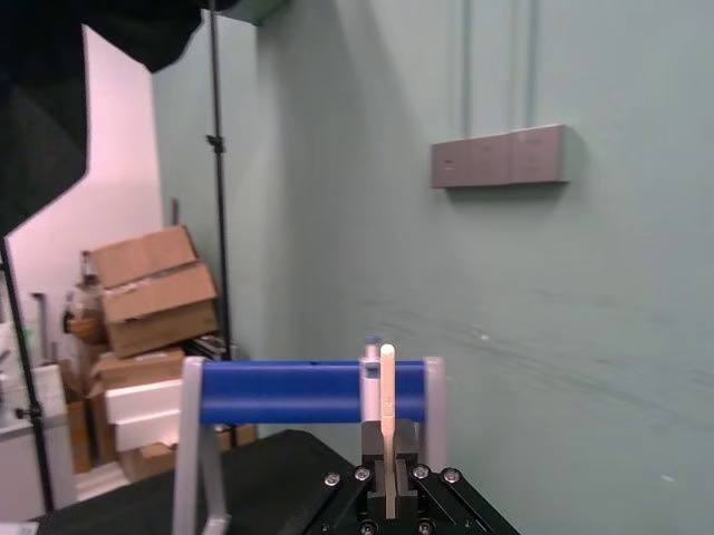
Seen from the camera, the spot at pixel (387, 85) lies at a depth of 0.99 meters.
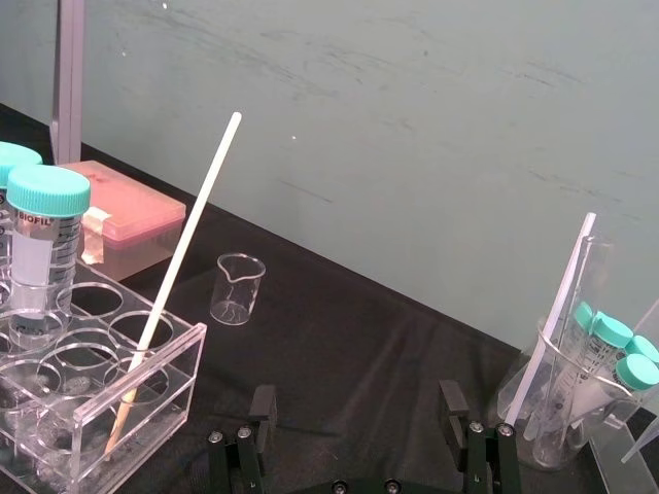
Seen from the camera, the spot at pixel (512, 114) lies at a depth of 0.63 meters.
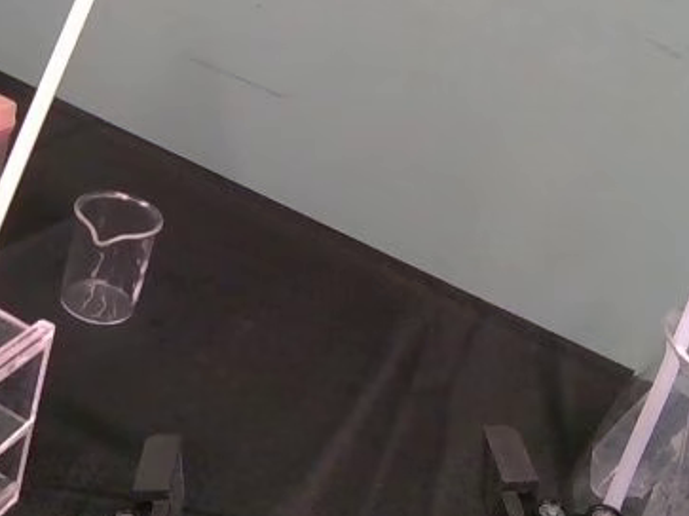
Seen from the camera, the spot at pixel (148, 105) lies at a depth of 0.81 meters.
